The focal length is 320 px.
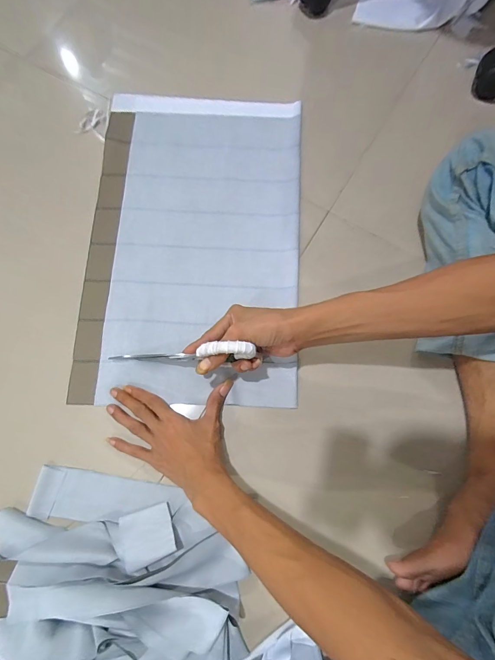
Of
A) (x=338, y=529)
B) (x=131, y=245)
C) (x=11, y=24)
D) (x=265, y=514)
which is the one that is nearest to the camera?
(x=265, y=514)

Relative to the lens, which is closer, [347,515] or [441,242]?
[347,515]

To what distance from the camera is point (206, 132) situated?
0.565 meters

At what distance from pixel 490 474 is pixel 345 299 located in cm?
26.6

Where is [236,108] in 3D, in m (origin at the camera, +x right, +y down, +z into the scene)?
(-0.020, -0.351, 0.586)

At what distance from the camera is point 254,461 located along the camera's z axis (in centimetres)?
39.7

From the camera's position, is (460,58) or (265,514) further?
(460,58)

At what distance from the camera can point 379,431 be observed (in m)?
0.415

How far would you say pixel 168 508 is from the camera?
367 mm

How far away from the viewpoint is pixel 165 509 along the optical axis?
0.365 m

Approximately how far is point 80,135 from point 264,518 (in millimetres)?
642

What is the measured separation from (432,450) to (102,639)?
44.2 cm

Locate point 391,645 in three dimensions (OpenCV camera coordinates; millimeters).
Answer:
(92, 204, 179)

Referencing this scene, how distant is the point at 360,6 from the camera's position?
0.655 meters

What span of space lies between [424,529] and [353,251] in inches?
15.36

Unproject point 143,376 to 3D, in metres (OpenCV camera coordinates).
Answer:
(-0.143, 0.069, 0.427)

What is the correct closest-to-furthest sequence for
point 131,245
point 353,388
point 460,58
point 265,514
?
point 265,514 < point 353,388 < point 131,245 < point 460,58

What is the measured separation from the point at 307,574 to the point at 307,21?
82.4 cm

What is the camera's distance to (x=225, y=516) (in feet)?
0.963

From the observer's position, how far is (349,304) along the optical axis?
0.356m

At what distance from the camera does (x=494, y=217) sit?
15.91 inches

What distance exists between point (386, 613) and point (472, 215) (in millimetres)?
440

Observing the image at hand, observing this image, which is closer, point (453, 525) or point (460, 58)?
point (453, 525)
